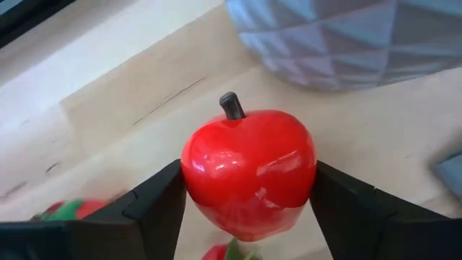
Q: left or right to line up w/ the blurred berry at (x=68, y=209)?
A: left
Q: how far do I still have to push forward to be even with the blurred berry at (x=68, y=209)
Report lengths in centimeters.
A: about 1.1cm
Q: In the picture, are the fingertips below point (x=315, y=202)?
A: no
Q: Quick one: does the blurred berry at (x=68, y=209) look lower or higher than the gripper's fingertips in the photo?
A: lower
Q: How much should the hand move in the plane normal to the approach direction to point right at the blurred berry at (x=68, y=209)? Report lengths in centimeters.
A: 10.1cm to the left, 3.3cm down
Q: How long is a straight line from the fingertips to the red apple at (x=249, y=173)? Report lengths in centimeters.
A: about 3.1cm
